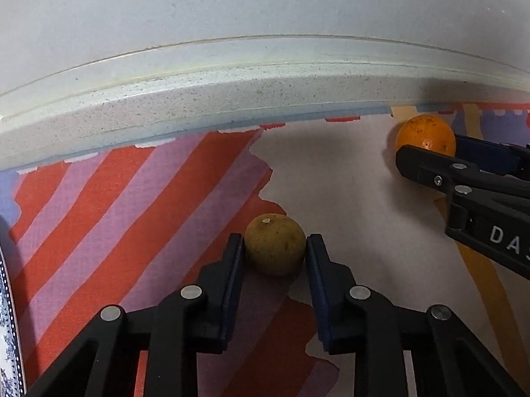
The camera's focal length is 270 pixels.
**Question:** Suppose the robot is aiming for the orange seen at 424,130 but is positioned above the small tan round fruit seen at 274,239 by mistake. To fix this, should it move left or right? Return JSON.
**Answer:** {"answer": "right"}

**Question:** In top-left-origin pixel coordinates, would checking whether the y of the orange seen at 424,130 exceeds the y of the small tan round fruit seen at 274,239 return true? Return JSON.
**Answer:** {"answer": "no"}

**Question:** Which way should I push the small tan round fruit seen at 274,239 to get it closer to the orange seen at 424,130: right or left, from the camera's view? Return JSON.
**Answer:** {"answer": "right"}

